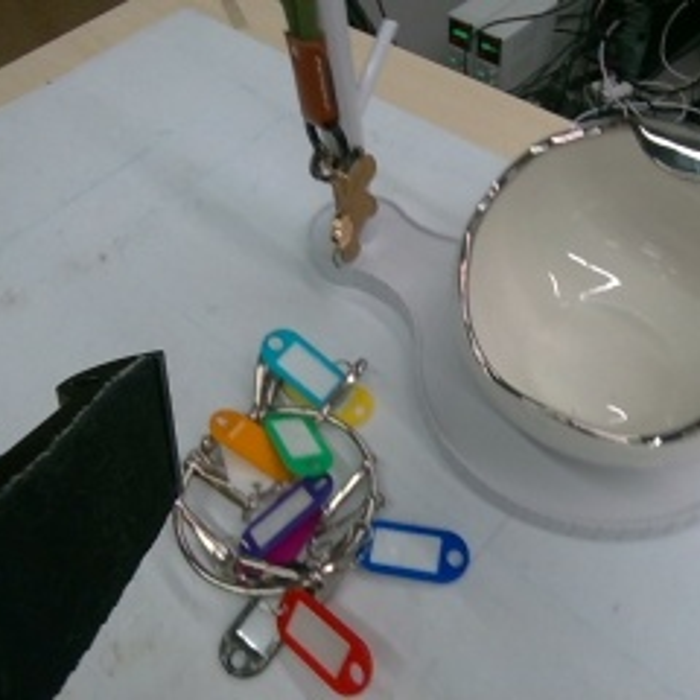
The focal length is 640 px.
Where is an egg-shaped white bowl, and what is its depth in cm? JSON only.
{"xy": [643, 261], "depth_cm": 28.0}
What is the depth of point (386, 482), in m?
0.283
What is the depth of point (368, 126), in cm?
42.3
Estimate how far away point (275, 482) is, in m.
0.272
